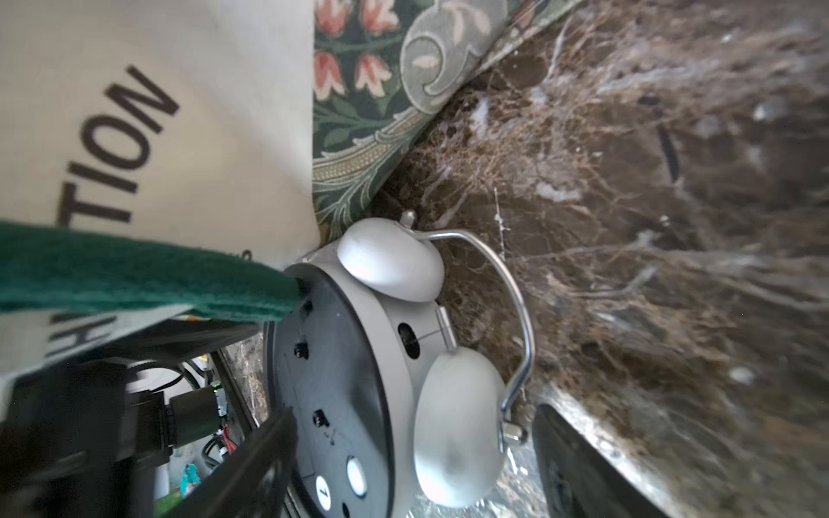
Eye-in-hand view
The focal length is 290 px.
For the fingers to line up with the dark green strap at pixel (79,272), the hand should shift 0.070 m left.
